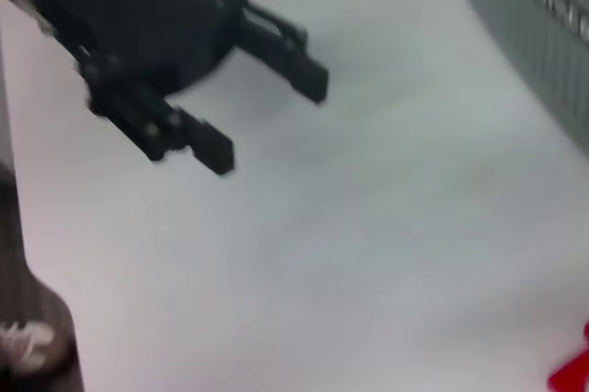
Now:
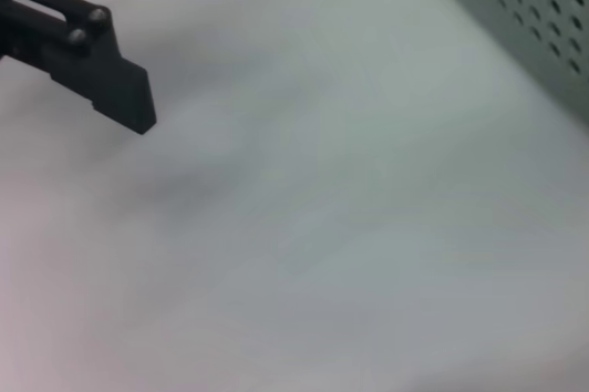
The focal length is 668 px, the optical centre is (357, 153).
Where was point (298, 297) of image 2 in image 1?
[385, 239]
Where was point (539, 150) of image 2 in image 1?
[548, 163]
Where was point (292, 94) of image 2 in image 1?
[384, 110]
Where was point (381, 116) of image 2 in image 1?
[445, 131]
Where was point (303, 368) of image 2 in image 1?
[387, 280]
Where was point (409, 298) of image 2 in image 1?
[456, 245]
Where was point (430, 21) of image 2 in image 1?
[482, 70]
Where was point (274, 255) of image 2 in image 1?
[369, 212]
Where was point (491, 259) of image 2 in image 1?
[510, 227]
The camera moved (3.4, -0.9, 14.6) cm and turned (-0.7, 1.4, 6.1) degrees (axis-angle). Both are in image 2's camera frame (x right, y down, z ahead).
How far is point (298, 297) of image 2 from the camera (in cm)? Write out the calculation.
Match in image 1: (385, 239)
Lens distortion: small
Without the rotation = (385, 239) rotated by (0.7, -1.4, -6.1) degrees = (377, 228)
Disparity in x = 377 - 298 = 79 px
Pixels from centre = 377 - 357 = 20 px
Depth = (focal length * move right - pixels from centre * move ahead) / disparity = (668 * 3.4 - 20 * 14.6) / 79 = (2271.2 - 292) / 79 = 1979.2 / 79 = 25.1 cm
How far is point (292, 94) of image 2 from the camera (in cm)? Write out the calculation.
Match in image 1: (384, 110)
Lens distortion: small
Without the rotation = (384, 110) rotated by (0.7, -1.4, -6.1) degrees = (363, 100)
Disparity in x = 363 - 292 = 71 px
Pixels from centre = 363 - 357 = 6 px
Depth = (focal length * move right - pixels from centre * move ahead) / disparity = (668 * 3.4 - 6 * 14.6) / 71 = (2271.2 - 87.6) / 71 = 2183.6 / 71 = 30.8 cm
